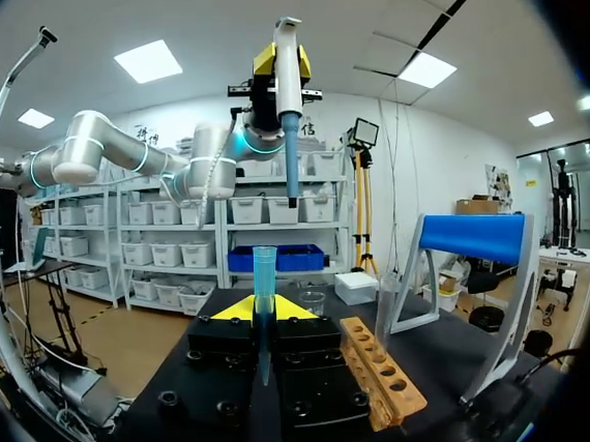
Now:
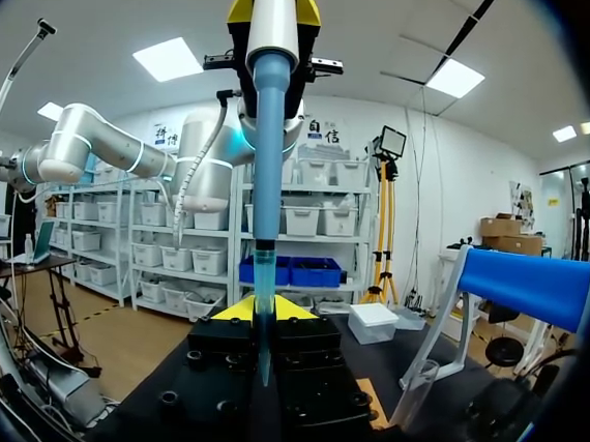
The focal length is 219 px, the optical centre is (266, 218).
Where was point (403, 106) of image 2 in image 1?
[376, 97]
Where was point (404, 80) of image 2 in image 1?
[376, 73]
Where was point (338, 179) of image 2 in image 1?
[316, 169]
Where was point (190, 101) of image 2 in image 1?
[168, 102]
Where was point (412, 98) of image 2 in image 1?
[385, 90]
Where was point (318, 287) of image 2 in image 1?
[303, 271]
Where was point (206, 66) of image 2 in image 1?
[229, 94]
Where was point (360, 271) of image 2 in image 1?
[342, 254]
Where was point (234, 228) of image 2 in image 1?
[220, 220]
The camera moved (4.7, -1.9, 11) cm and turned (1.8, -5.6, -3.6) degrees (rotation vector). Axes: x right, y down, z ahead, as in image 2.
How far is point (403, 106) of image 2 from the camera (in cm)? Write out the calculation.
In image 1: (376, 97)
Lens distortion: too large to triangulate
Depth ≈ 218.5 cm
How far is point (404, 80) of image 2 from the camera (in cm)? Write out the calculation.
In image 1: (376, 73)
Lens distortion: too large to triangulate
Depth ≈ 167.6 cm
